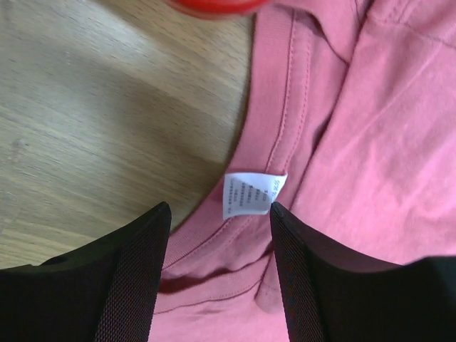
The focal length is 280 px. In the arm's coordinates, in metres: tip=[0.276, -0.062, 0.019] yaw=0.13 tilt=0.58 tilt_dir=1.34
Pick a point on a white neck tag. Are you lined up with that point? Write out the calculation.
White neck tag: pixel (249, 194)
Going straight down, the gripper lands at: (216, 204)
Error right in the image: about 0.018 m
Error up in the image: about 0.006 m
Image right, in the arm's axes = (cos(yaw), sin(yaw)) = (cos(0.13), sin(0.13)) = (0.992, 0.130)
Image up, in the arm's axes = (-sin(yaw), cos(yaw)) = (-0.130, 0.992)
Move = error right * image right + error up * image up = 0.018 * (0.992, 0.130) + 0.006 * (-0.130, 0.992) = (0.017, 0.008) m
Goal = tip + move = (0.276, -0.062) + (0.017, 0.008) = (0.293, -0.054) m
Distance to move = sqrt(0.017^2 + 0.008^2) = 0.019 m
Lined up (within 0.02 m)? 0.019 < 0.02, so yes
